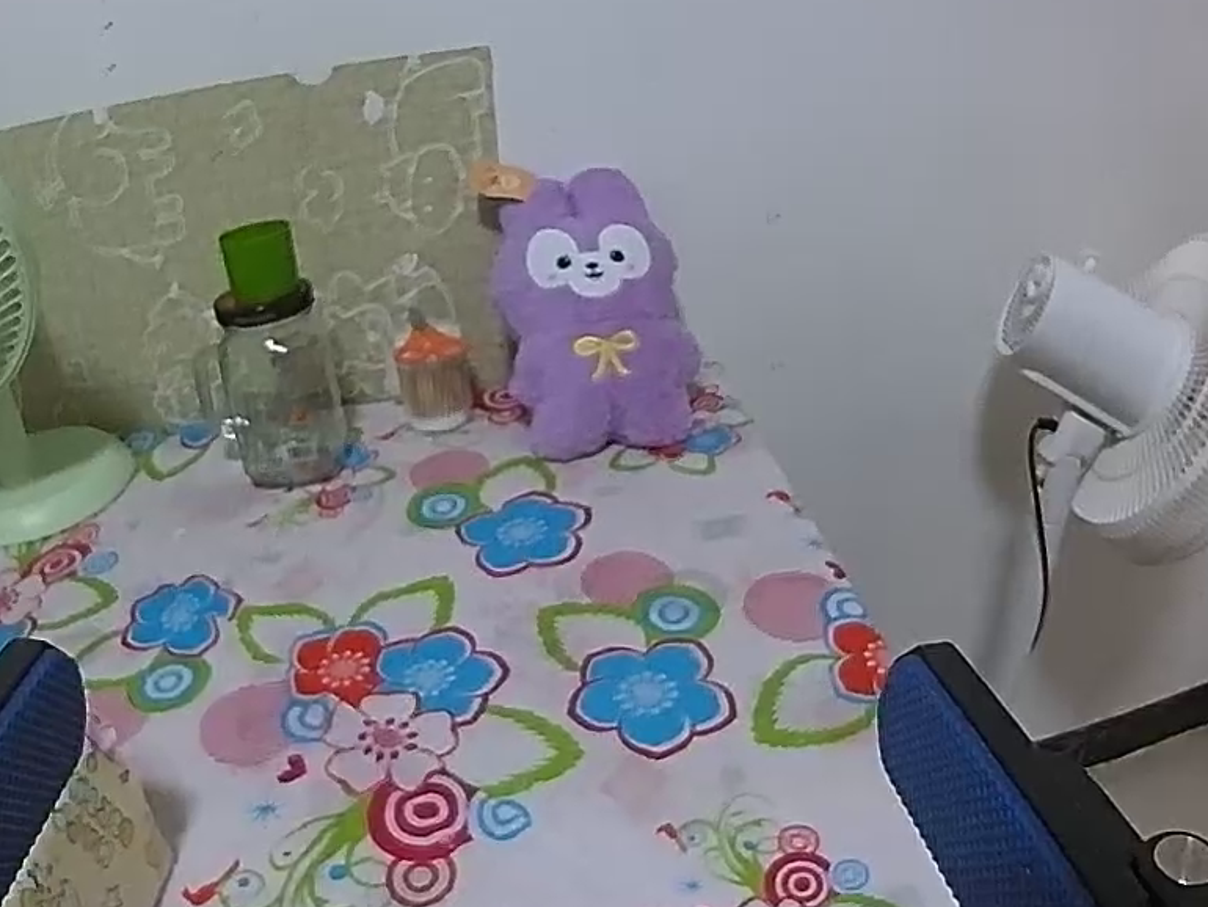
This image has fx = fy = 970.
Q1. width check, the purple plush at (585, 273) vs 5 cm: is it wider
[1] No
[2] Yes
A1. [2]

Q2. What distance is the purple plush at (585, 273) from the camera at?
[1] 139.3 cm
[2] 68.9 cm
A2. [2]

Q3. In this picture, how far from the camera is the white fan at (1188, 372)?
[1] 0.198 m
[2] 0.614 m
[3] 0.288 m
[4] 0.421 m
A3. [2]

